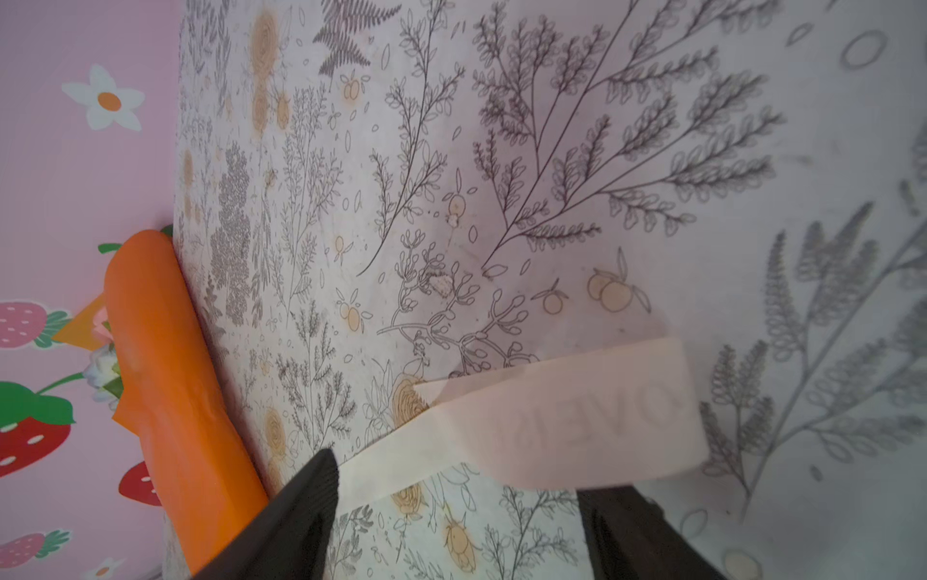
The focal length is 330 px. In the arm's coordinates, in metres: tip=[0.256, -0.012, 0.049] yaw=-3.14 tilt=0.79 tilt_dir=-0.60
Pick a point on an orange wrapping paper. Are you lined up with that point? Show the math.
Orange wrapping paper: at (172, 407)
Going straight down, the gripper lands at: (519, 418)
Gap right in the image ≈ -0.346 m
Gap up in the image ≈ -0.073 m (measured parallel to the ground, though from here the point appears above the landing spot)
Image right, in the arm's axes = (cos(yaw), sin(yaw)) = (cos(-3.14), sin(-3.14)) = (-1.000, -0.002)
Image up, in the arm's axes = (-sin(yaw), cos(yaw)) = (0.002, -1.000)
Move = gap right * image right + gap up * image up = -0.346 * (-1.000, -0.002) + (-0.073) * (0.002, -1.000) = (0.346, 0.074) m
Goal = tip + move = (0.256, -0.012) + (0.346, 0.074) = (0.602, 0.062) m
Distance to move = sqrt(0.346^2 + 0.074^2) = 0.354 m
Lined up (within 0.02 m)? 0.354 >= 0.02, so no
